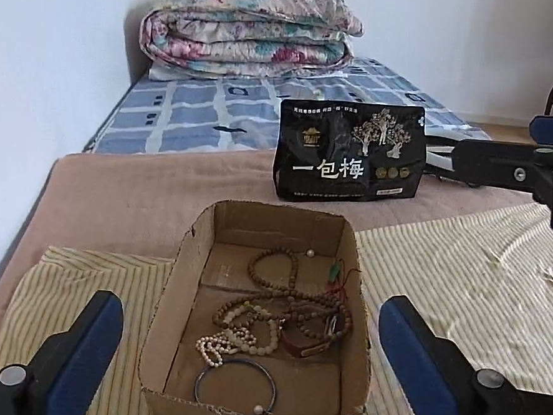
The real-world width of the black snack bag seen at (337, 150) is close to 147 mm.
Looking at the black snack bag seen at (337, 150) and the cardboard box seen at (323, 389), what sits nearer the lens is the cardboard box.
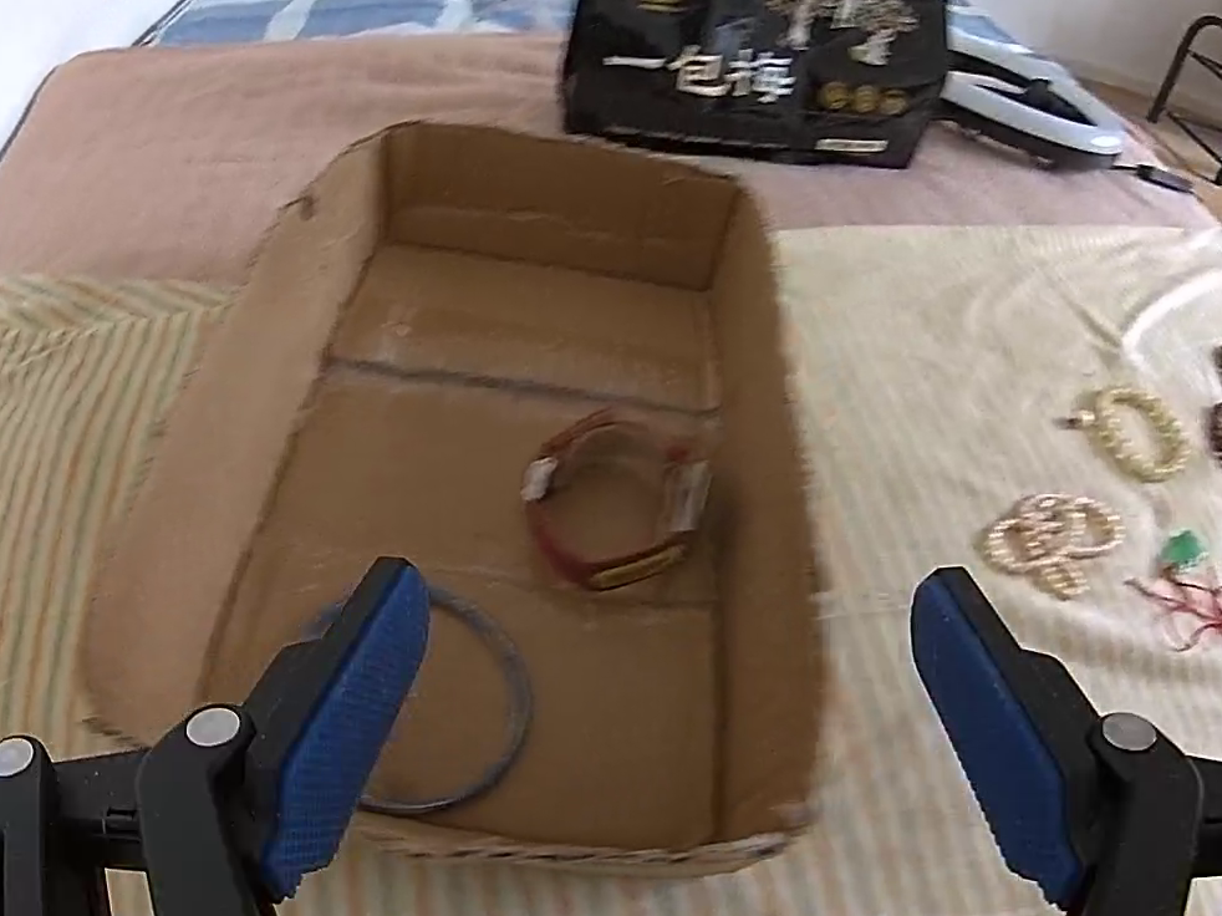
The real-world width of the red-strap watch seen at (683, 488) is close to 56 mm.
Looking at the red-strap watch seen at (683, 488) and the brown blanket seen at (151, 162), what sits nearer the lens is the red-strap watch.
